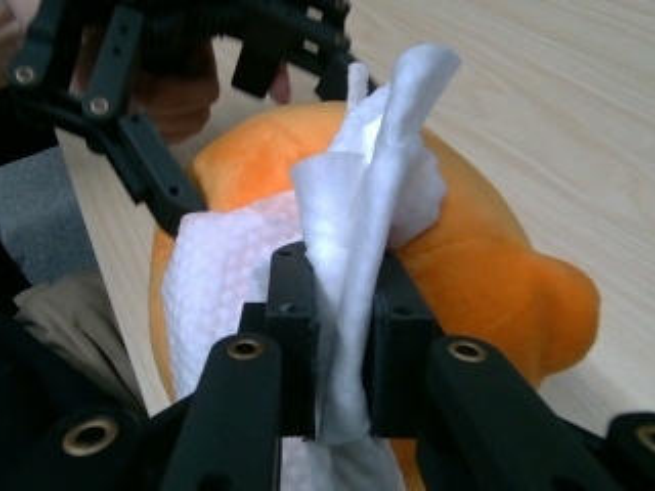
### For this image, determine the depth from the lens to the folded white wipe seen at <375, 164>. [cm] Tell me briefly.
Roughly 8.8 centimetres.

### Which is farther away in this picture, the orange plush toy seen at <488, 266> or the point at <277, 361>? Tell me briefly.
The orange plush toy seen at <488, 266>, by depth.

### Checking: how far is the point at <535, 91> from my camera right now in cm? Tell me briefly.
Approximately 27.3 centimetres.

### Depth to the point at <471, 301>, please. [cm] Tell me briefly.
Around 10.0 centimetres.

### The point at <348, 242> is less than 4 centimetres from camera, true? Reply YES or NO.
NO

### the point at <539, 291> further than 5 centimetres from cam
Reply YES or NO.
YES

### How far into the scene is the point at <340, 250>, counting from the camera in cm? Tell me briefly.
9.0 centimetres, roughly.

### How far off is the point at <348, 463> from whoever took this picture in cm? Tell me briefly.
Roughly 8.2 centimetres from the viewpoint.

